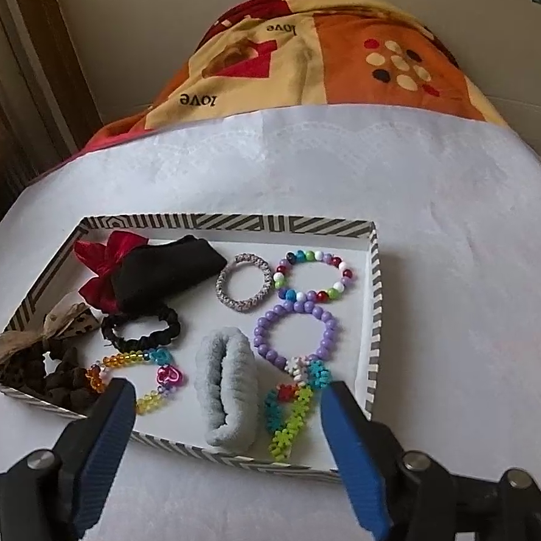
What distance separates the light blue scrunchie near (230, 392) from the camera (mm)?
229 millimetres
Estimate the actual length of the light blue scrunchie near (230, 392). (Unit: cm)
8.5 centimetres
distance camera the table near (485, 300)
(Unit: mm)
278 millimetres
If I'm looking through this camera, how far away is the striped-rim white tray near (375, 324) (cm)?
26.0 centimetres
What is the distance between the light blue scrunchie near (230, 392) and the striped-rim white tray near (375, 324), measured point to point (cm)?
11.8 centimetres
